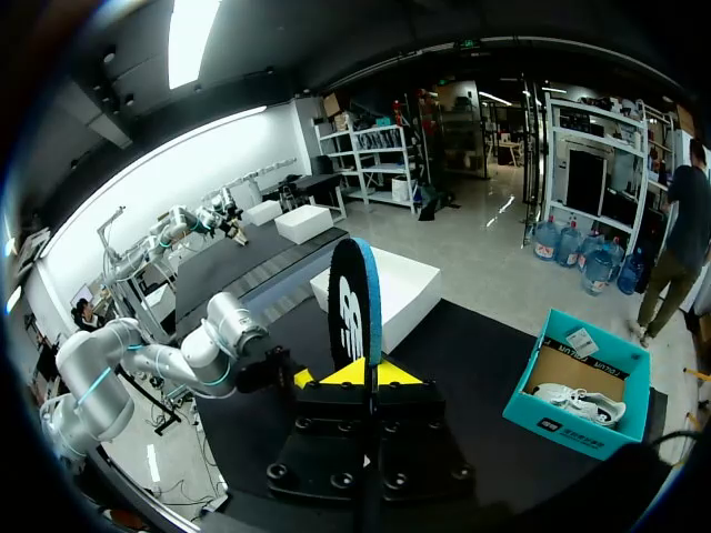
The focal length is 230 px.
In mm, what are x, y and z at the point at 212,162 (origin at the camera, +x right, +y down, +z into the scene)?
(-2943, -2045, 3209)

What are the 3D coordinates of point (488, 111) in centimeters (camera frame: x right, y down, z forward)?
(280.6, -391.7, 412.6)

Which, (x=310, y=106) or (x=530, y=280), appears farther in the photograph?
(x=310, y=106)

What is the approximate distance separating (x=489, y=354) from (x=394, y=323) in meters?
0.31

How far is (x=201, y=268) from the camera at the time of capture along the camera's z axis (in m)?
1.61

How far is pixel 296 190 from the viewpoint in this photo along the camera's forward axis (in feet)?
11.20

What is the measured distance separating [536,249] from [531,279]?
0.48m

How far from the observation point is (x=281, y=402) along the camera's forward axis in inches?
23.68

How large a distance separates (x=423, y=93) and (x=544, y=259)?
2.66 metres

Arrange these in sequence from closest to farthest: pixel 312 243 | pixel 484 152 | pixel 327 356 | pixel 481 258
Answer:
pixel 327 356 < pixel 312 243 < pixel 481 258 < pixel 484 152

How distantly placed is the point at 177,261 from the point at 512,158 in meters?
7.66

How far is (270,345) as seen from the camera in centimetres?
39.8

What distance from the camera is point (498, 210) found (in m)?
3.20

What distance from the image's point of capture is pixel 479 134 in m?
4.33

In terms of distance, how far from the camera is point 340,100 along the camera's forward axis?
3621mm

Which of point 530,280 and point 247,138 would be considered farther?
point 247,138

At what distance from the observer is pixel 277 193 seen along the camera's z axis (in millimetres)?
3622

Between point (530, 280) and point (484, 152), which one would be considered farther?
point (484, 152)

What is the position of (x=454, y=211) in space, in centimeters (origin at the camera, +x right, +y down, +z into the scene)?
(128.9, -96.5, 339.7)

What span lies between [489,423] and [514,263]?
2.11 meters

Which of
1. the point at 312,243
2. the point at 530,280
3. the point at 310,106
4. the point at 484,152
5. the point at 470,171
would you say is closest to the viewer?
the point at 312,243

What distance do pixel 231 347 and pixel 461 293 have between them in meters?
1.89

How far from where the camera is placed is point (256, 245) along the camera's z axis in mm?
1688
